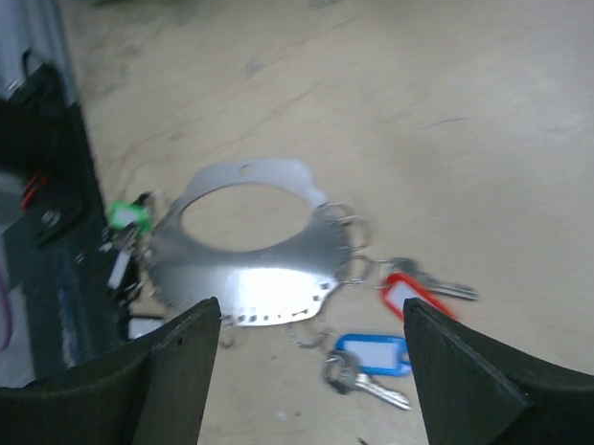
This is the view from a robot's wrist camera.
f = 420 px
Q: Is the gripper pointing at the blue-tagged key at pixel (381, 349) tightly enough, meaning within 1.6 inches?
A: no
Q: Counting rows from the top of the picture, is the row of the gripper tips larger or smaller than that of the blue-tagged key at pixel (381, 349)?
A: The row number is smaller for the gripper tips.
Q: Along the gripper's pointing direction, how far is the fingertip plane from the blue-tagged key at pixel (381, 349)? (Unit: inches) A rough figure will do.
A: The blue-tagged key at pixel (381, 349): 1 inch.
